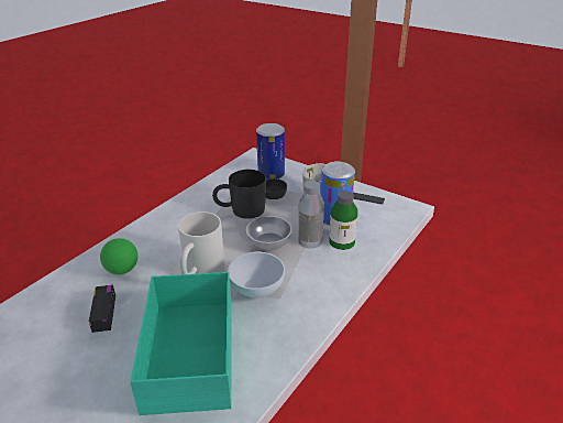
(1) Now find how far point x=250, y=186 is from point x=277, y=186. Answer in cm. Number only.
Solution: 8.4
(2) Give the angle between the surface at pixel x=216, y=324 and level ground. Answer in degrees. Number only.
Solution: 0
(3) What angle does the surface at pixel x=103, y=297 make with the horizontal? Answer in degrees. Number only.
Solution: 1
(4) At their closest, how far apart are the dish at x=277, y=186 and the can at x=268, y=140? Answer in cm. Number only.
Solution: 2.5
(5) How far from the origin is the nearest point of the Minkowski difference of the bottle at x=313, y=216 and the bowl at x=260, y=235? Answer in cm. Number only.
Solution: 1.3
